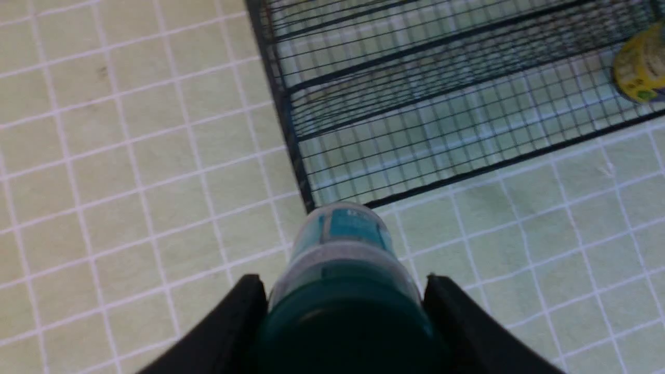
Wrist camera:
The distance from the camera to the spot at (548,101) is sixteen inches.
The picture puts the spot at (143,146) at a depth of fifteen inches.
The real-world distance between the spot at (477,167) and the spot at (641,149) is approximately six inches.
The distance between the lens and the spot at (477,167) is sixteen inches.
The estimated depth of the spot at (635,178) from the camera is sixteen inches.
By my estimate, the spot at (210,114) is fifteen inches from the camera.
From where the picture was taken, the spot at (641,149) is about sixteen inches away.
The spot at (635,178) lies at a distance from the spot at (438,75) of about eight inches.
